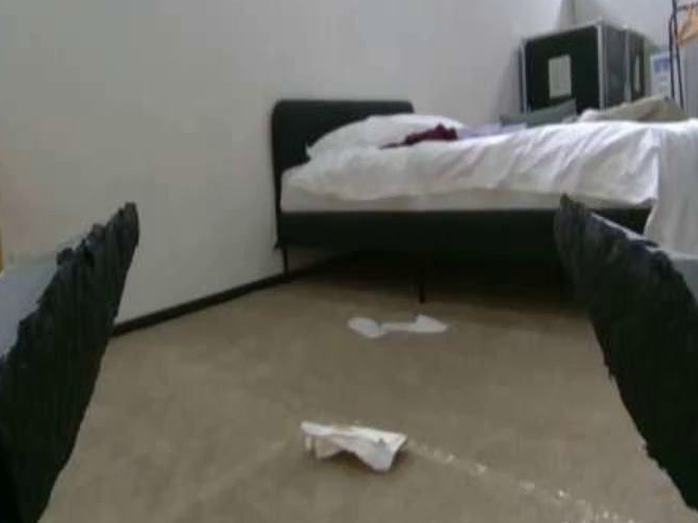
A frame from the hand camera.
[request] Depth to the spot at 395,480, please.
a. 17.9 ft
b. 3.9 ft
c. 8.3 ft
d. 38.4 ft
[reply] b
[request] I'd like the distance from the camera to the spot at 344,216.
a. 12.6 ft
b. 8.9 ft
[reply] b
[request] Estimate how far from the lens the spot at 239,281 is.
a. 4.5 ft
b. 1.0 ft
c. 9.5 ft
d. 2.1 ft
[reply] c
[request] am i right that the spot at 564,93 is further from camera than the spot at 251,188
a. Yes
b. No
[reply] a
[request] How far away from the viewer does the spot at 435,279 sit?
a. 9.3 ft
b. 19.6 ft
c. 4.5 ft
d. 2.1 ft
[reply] a
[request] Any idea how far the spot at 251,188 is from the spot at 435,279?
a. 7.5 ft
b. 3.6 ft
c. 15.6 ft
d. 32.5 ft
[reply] b
